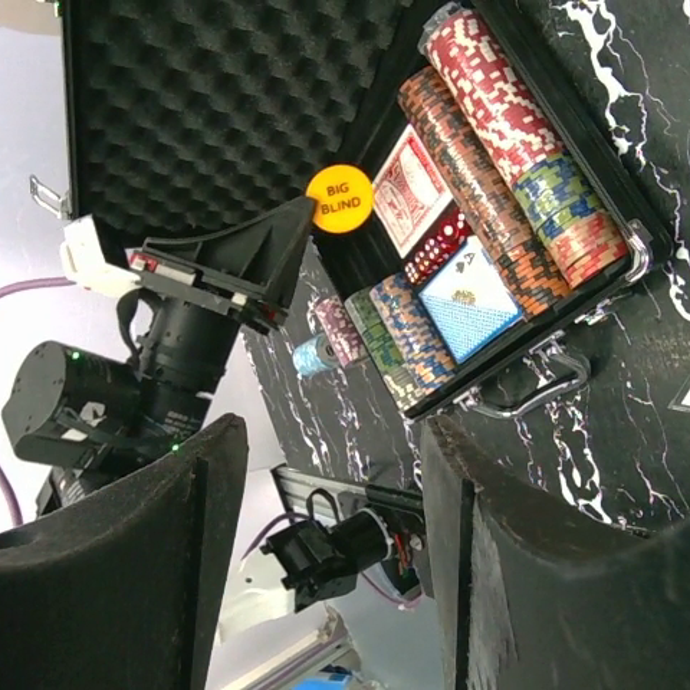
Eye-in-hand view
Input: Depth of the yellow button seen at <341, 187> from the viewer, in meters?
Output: 0.439 m
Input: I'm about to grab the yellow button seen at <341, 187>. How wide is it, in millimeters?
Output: 39 mm
